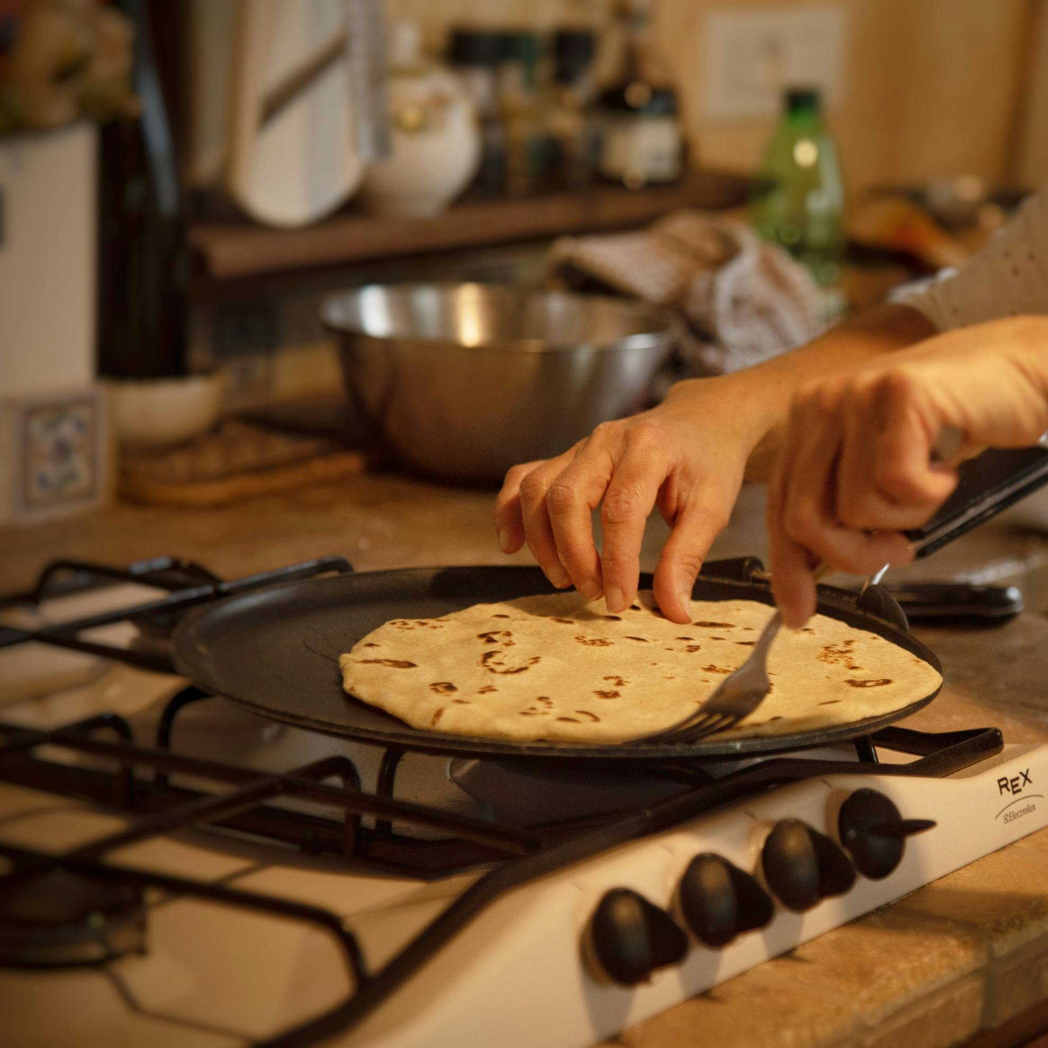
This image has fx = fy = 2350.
Operator: Now determine: the flatbread on griddle or point 73,421, which is farther from the camera? Answer in a sentence.
Robot: That's point 73,421.
Operator: Please determine how far apart the metal fork at 752,671 and the flatbread on griddle at 617,669 are. Tell me briefly.
Robot: Estimated: 0.081 m.
Operator: Which has the larger distance to the camera, the round flat griddle pan or point 387,217? Answer in a sentence.
Robot: Point 387,217 is deeper.
